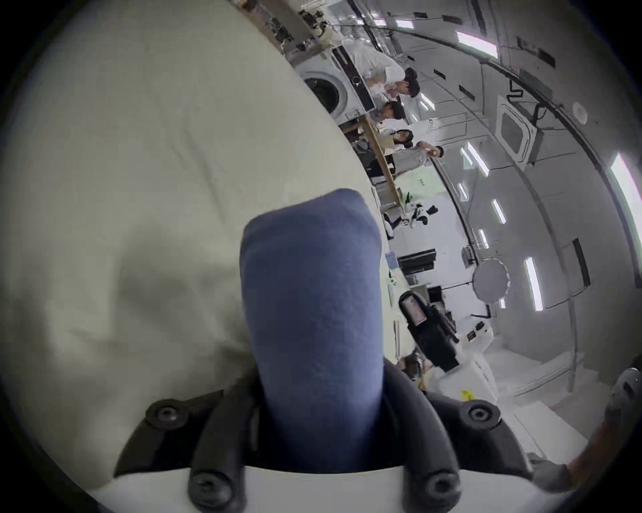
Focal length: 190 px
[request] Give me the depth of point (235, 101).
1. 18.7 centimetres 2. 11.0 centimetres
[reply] 1
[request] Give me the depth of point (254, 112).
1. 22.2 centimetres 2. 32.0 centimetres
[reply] 1
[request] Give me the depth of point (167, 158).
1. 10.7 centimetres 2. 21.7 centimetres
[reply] 1
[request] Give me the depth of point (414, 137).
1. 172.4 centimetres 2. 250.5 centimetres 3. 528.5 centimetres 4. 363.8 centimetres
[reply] 3
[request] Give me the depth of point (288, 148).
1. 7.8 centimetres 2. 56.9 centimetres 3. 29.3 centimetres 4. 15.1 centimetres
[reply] 3
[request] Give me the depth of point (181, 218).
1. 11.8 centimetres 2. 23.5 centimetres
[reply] 1
